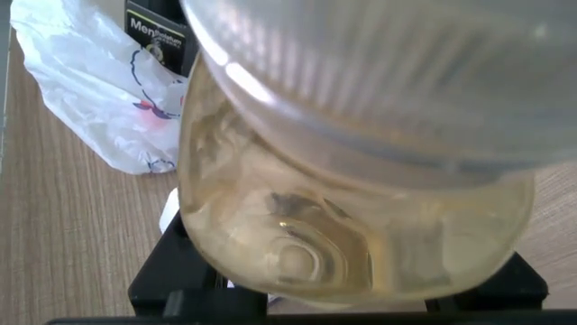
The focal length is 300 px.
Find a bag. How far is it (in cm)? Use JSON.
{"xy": [90, 81], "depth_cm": 22.2}
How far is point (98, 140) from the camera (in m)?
0.233
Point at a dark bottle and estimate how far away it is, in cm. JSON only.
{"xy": [159, 36], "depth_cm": 24.3}
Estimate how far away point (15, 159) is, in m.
0.218
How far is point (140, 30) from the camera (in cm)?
24.3
